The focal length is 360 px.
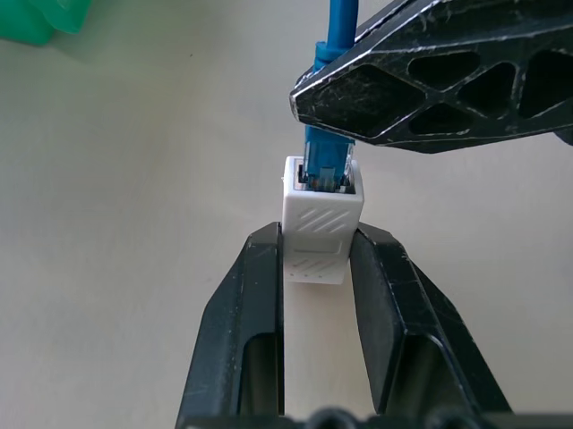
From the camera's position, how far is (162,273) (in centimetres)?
10.7

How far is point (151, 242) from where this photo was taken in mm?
110

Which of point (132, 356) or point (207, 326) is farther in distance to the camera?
point (132, 356)

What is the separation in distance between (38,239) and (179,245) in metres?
0.044

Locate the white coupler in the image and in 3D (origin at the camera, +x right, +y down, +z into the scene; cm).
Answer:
[320, 223], at (0.9, 0.2, 8.9)

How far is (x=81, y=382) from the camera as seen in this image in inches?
3.70

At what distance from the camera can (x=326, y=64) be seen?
65 millimetres

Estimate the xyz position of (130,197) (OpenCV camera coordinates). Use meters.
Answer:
(-0.051, -0.007, 0.115)

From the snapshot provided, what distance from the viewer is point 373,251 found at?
7.9 centimetres

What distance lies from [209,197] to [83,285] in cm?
4.6

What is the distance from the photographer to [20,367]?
9.5 cm

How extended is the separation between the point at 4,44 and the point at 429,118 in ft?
0.502

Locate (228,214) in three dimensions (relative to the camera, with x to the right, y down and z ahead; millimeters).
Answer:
(-19, -1, 114)

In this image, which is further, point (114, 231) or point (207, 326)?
point (114, 231)

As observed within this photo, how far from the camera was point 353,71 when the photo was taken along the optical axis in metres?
0.061

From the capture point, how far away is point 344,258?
97 millimetres

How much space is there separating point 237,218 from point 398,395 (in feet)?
0.227
